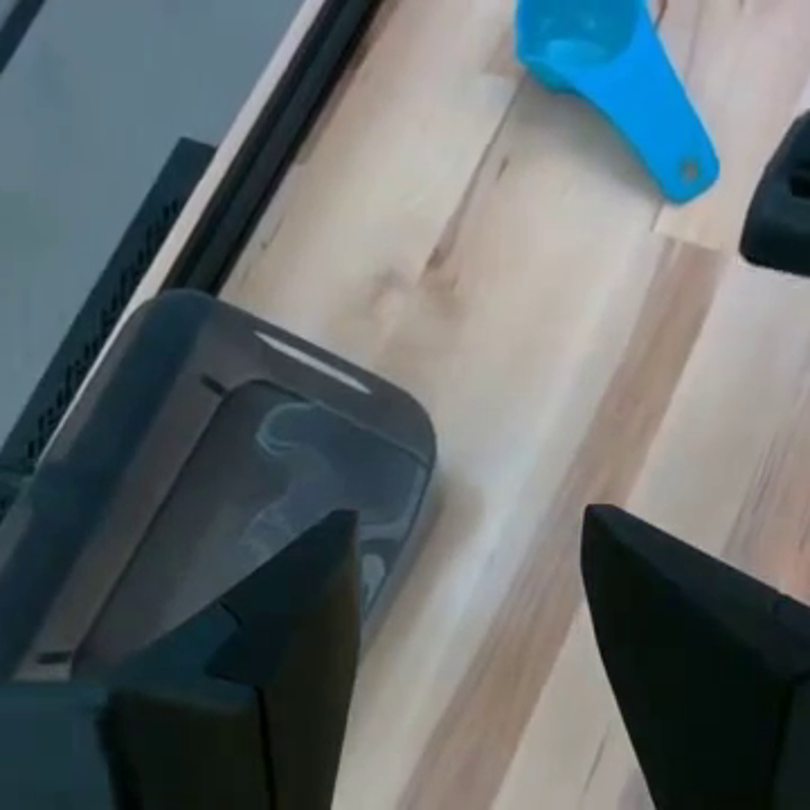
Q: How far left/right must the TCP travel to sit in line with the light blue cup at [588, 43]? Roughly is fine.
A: 3 inches to the right, more or less.
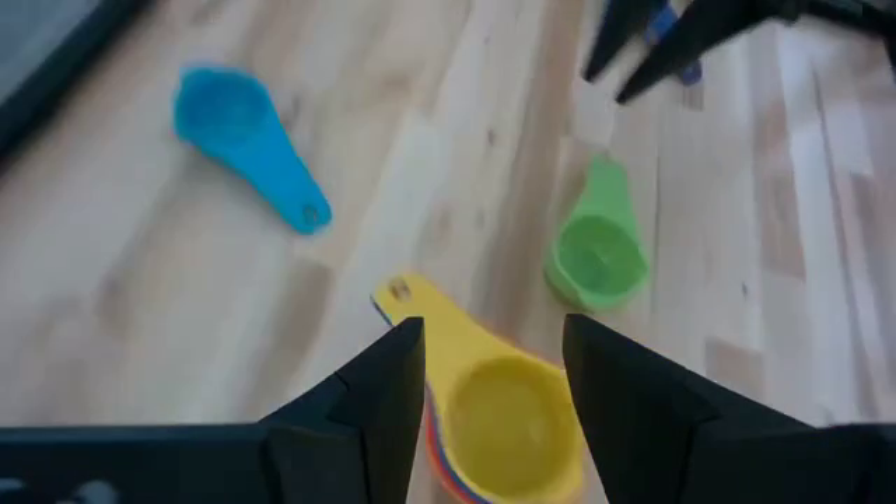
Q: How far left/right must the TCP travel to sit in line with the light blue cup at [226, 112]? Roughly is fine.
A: 7 inches to the left, more or less.
